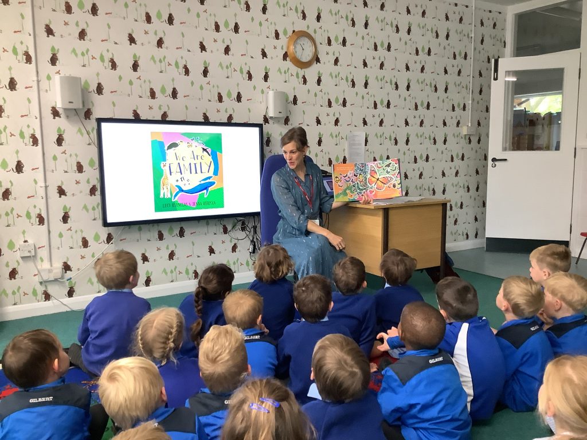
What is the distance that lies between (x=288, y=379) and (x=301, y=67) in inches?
122

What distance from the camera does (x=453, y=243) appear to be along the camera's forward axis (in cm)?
561

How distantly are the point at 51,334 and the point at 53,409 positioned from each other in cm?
23

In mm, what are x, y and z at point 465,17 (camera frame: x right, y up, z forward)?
(1970, 2317, 5359)

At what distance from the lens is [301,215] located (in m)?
3.12

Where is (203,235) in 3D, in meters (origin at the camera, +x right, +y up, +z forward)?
(-0.79, -0.13, 4.08)

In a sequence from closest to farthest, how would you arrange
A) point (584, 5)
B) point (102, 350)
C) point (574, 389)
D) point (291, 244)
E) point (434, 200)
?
point (574, 389) < point (102, 350) < point (291, 244) < point (434, 200) < point (584, 5)

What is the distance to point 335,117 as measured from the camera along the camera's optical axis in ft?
15.1

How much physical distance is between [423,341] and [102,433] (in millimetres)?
1174

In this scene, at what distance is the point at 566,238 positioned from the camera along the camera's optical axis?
5.26m

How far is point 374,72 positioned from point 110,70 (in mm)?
2573

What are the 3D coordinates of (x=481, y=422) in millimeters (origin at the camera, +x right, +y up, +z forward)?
(780, -842, 1947)

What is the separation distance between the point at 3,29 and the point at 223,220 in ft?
6.92

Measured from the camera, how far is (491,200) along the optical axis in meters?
5.54

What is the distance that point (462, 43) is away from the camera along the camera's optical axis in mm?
5391

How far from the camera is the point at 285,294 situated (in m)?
2.40

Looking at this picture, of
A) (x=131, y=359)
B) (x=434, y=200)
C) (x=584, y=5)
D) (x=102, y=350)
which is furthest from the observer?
(x=584, y=5)

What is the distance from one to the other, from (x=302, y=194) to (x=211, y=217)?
1.07 meters

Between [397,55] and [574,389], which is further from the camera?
[397,55]

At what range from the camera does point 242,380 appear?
137 centimetres

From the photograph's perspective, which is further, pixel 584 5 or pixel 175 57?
pixel 584 5

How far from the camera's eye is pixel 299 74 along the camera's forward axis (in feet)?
14.3

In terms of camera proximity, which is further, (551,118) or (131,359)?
(551,118)
